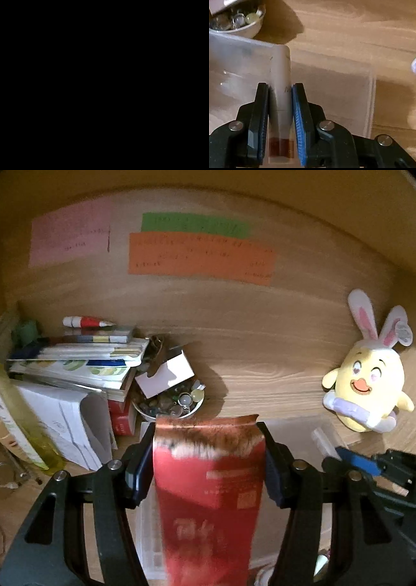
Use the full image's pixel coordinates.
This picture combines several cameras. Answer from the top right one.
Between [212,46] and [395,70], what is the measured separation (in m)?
0.284

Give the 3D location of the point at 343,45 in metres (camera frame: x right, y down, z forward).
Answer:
(0.055, -0.066, 0.329)

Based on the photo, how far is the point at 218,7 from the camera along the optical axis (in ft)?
0.842

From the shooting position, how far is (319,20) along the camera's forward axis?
321mm

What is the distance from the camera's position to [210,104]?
234 mm

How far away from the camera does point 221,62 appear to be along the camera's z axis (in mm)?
263

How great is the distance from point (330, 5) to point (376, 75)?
13.7cm

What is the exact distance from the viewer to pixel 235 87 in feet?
0.839

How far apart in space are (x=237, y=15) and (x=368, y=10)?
214 millimetres

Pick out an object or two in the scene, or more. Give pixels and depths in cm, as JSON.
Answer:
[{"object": "white tube", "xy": [281, 81], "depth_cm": 11.9}]

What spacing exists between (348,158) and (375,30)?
0.286 meters

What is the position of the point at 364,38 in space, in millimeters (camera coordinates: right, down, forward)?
(95, -78, 325)

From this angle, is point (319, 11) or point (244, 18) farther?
point (319, 11)

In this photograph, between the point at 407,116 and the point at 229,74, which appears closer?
the point at 407,116

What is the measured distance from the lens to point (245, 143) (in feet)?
0.237

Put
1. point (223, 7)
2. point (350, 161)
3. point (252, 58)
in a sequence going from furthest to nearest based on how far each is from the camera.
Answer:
point (223, 7) > point (252, 58) > point (350, 161)

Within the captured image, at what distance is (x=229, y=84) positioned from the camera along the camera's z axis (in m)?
0.258

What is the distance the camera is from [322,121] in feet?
0.282
